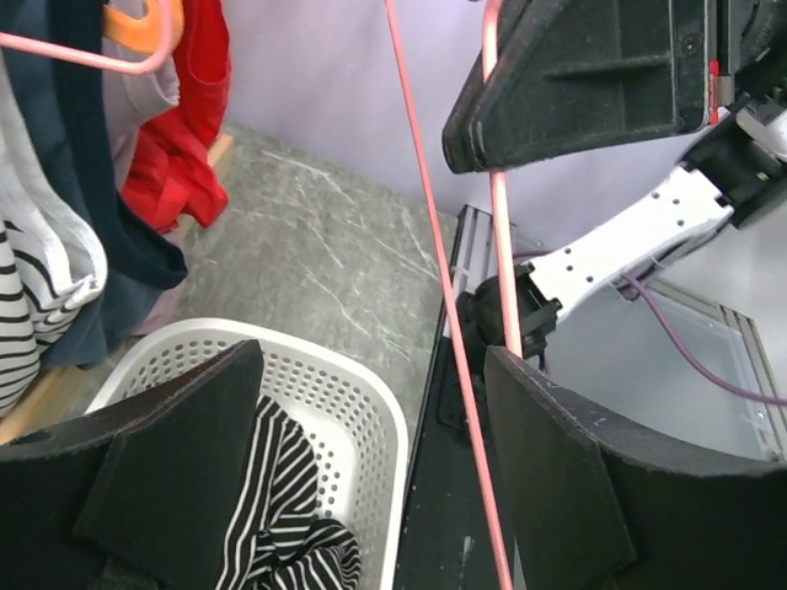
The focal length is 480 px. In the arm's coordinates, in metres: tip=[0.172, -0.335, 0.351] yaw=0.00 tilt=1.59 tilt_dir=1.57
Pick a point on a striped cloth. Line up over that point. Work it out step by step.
Striped cloth: at (279, 547)
Where the gripper would land: (268, 543)
Error right in the image ≈ 0.008 m
Error up in the image ≈ 0.000 m
Image right, in the arm's axes = (cos(yaw), sin(yaw)) = (cos(0.00), sin(0.00)) = (1.000, 0.000)
Image up, in the arm's axes = (-sin(yaw), cos(yaw)) = (0.000, 1.000)
Move = error right * image right + error up * image up = 0.008 * (1.000, 0.000) + 0.000 * (0.000, 1.000) = (0.008, 0.000) m
Target = tip + move = (0.172, -0.335) + (0.008, 0.000) = (0.180, -0.335) m
Distance to move = sqrt(0.008^2 + 0.000^2) = 0.008 m
Lined up before the move (within 0.02 m)? 0.008 < 0.02, so yes
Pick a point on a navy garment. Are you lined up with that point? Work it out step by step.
Navy garment: at (58, 95)
Where the gripper would land: (268, 543)
Error right in the image ≈ -0.134 m
Error up in the image ≈ 0.103 m
Image right, in the arm's axes = (cos(yaw), sin(yaw)) = (cos(0.00), sin(0.00)) = (1.000, 0.000)
Image up, in the arm's axes = (-sin(yaw), cos(yaw)) = (0.000, 1.000)
Move = error right * image right + error up * image up = -0.134 * (1.000, 0.000) + 0.103 * (0.000, 1.000) = (-0.134, 0.103) m
Target = tip + move = (0.172, -0.335) + (-0.134, 0.103) = (0.038, -0.232) m
Distance to move = sqrt((-0.134)^2 + 0.103^2) = 0.169 m
Lined up (within 0.02 m)? 0.169 >= 0.02, so no
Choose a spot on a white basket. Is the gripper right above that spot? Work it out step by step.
White basket: at (348, 412)
Where the gripper would land: (268, 543)
Error right in the image ≈ 0.060 m
Error up in the image ≈ 0.133 m
Image right, in the arm's axes = (cos(yaw), sin(yaw)) = (cos(0.00), sin(0.00)) = (1.000, 0.000)
Image up, in the arm's axes = (-sin(yaw), cos(yaw)) = (0.000, 1.000)
Move = error right * image right + error up * image up = 0.060 * (1.000, 0.000) + 0.133 * (0.000, 1.000) = (0.060, 0.133) m
Target = tip + move = (0.172, -0.335) + (0.060, 0.133) = (0.232, -0.202) m
Distance to move = sqrt(0.060^2 + 0.133^2) = 0.146 m
Lined up (within 0.02 m)? 0.146 >= 0.02, so no
